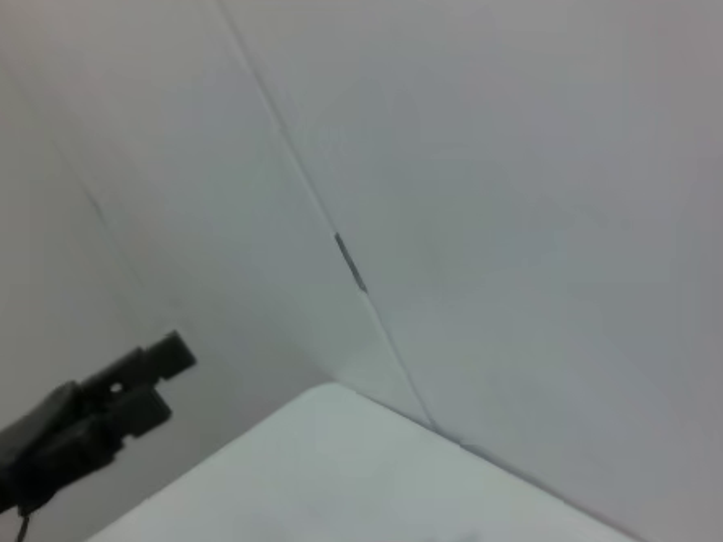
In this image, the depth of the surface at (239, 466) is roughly 874 mm.
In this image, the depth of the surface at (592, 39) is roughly 363 mm.
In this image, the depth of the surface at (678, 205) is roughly 374 mm.
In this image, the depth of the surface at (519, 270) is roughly 499 mm.
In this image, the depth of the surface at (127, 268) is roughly 1223 mm.
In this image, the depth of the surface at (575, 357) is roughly 502 mm.
